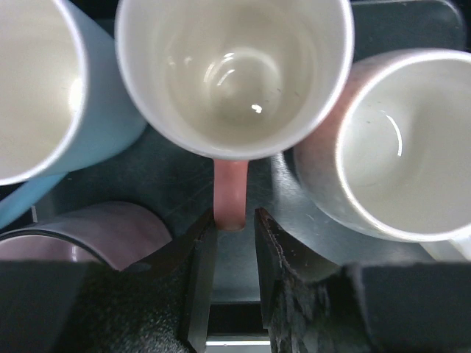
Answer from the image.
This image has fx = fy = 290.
Q: tool tip to the mauve cup at (110, 232), distance please
A: 66mm
Q: How far does the cream cup at (397, 147) sit to either side of the jaws?
A: Right 106mm
Q: Could you tell me how far to the left or right the light blue cup at (96, 110) is from the fingers?
A: Left 56mm
Q: What's the forward offset of the light blue cup at (96, 110) from the fingertips along the tool axis?
A: 12mm
Q: How much further along its pointing direction must the tool tip go to reach the level of the cream cup at (397, 147)?
A: 56mm
Q: In this image, is the pink cup at (234, 73) less than 100mm from the tips of the fingers?
A: Yep
